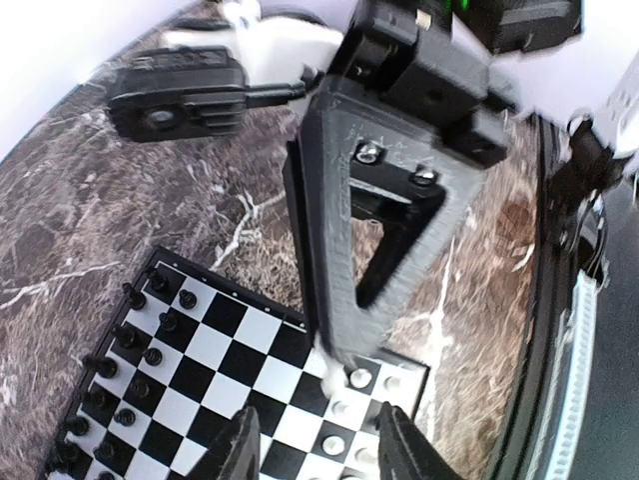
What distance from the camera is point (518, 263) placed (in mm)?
369

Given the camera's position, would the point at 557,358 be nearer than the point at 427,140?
No

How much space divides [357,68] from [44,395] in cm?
36.6

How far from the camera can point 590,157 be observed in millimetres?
324

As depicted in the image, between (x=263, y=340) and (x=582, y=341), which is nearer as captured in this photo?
(x=263, y=340)

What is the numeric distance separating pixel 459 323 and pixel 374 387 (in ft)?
0.392

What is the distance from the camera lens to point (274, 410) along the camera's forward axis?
0.255m

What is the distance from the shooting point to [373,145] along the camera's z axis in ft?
0.356

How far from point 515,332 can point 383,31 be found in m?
0.358

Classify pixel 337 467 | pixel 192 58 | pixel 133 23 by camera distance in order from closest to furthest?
pixel 192 58
pixel 337 467
pixel 133 23

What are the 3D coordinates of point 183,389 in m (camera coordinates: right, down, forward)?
(-0.105, 0.122, 0.252)

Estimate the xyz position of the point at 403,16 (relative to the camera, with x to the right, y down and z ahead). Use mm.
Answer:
(29, -70, 89)

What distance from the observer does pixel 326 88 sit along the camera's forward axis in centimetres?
10.9

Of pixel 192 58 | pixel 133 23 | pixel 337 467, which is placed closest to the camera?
pixel 192 58

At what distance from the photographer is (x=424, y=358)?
306 mm

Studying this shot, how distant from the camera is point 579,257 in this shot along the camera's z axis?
1.271ft

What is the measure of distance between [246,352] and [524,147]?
51.7cm

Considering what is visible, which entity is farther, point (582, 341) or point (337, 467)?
point (582, 341)

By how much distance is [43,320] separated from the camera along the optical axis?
0.269m

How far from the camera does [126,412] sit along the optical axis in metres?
0.230

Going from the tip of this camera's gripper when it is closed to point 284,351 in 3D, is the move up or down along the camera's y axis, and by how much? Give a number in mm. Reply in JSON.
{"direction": "down", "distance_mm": 39}

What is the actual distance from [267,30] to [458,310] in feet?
1.046

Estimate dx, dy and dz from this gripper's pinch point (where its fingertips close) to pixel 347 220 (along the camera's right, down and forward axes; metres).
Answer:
(0.009, -0.061, 0.015)

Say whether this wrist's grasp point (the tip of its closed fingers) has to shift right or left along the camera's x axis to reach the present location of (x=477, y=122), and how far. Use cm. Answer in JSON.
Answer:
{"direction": "right", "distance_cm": 5.2}

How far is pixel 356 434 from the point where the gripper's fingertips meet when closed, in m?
0.196

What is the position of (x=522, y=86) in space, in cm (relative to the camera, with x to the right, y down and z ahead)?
(40.3, -29.4, 52.1)

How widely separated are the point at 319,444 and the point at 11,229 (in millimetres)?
413
